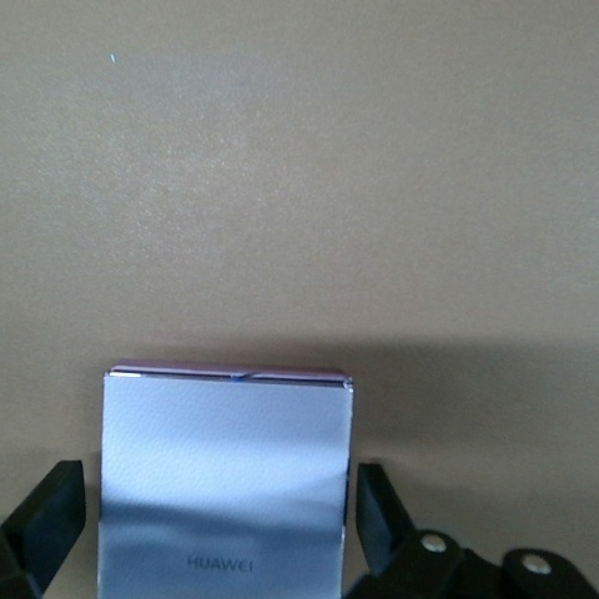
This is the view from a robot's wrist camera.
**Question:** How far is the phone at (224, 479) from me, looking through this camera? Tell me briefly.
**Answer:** 0.137m.

